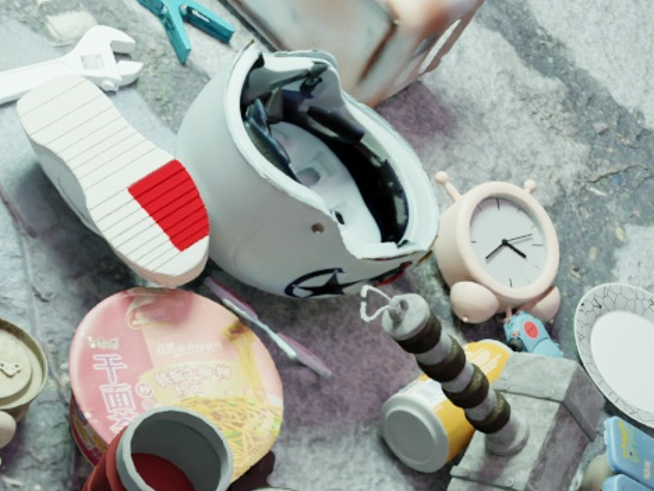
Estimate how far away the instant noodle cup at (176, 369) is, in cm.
104.8
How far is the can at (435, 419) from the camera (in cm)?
120.4
